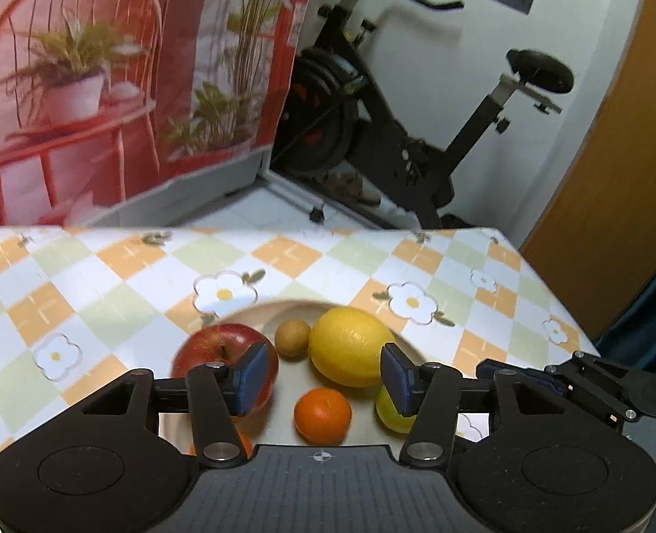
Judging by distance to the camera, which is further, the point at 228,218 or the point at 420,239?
the point at 228,218

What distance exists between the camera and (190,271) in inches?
11.63

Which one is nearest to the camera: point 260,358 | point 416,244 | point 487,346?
point 260,358

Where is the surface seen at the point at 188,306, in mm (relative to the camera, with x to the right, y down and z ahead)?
(-115, 33, 266)

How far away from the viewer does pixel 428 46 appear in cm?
105.5

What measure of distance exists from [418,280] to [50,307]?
0.365 metres

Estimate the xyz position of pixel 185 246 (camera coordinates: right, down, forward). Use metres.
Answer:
(-0.141, -0.020, 0.318)

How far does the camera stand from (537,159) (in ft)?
3.417

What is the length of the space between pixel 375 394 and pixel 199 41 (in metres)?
0.864

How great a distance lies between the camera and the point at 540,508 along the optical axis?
38 millimetres

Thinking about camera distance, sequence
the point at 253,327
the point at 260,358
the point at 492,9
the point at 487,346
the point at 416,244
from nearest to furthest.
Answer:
the point at 260,358, the point at 253,327, the point at 487,346, the point at 416,244, the point at 492,9

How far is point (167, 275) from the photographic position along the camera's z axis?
11.20 inches

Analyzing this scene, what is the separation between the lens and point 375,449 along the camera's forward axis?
6.1 cm

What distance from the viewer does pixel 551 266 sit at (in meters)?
0.672

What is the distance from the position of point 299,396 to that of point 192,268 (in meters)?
0.155

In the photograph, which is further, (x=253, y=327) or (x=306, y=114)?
(x=306, y=114)

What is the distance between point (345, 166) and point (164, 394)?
1248mm

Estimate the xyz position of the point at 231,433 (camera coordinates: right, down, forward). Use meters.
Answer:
(-0.021, 0.037, 0.066)

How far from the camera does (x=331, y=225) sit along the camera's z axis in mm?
1271

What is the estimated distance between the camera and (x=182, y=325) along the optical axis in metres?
0.251

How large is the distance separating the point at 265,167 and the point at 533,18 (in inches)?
46.29

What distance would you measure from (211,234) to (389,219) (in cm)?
109.0
